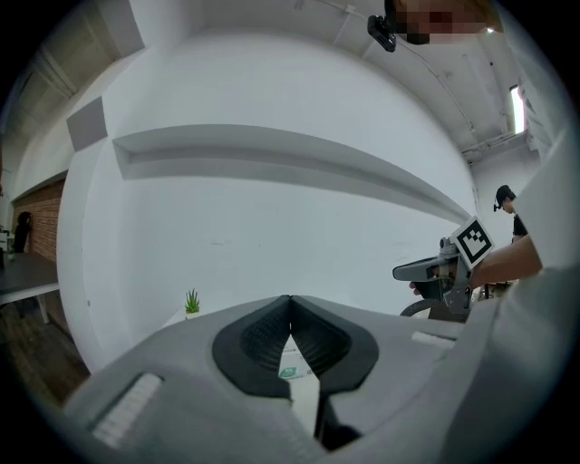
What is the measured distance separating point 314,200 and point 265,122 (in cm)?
40.5

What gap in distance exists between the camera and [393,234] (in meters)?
0.777

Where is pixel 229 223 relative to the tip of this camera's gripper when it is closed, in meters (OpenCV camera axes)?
(-0.261, -0.081, 0.444)

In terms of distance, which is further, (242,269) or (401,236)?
(401,236)

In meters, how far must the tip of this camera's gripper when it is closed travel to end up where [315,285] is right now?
0.570

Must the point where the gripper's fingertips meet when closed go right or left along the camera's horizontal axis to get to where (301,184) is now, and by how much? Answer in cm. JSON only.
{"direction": "right", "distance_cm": 5.1}

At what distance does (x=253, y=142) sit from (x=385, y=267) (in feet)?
3.330

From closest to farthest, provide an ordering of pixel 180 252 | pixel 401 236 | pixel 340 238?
pixel 180 252 < pixel 340 238 < pixel 401 236

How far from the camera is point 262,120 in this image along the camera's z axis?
447 mm

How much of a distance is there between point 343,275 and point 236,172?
0.728 meters

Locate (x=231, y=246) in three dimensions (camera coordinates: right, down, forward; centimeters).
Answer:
(-24.3, 7.2, 54.9)

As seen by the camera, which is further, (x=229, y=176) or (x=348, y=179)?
(x=348, y=179)

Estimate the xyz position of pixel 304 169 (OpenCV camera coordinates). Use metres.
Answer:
(0.079, -0.309, 0.656)

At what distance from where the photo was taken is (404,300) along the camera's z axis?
0.789 m

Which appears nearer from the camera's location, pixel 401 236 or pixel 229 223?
pixel 229 223

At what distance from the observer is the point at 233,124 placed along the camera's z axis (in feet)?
1.387

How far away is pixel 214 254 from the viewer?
53.0cm

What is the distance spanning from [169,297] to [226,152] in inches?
28.51

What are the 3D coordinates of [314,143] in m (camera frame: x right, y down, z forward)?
(0.113, -0.382, 0.541)

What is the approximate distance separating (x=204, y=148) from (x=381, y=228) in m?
1.078

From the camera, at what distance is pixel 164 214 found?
485 mm

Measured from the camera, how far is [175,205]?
0.501 metres

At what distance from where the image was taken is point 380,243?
73.9cm

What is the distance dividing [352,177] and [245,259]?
2.364 ft

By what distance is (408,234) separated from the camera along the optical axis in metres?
0.821

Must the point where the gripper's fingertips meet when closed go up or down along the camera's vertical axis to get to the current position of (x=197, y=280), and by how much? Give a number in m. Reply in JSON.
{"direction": "down", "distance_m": 0.164}

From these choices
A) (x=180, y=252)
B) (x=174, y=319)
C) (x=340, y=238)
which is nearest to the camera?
(x=174, y=319)
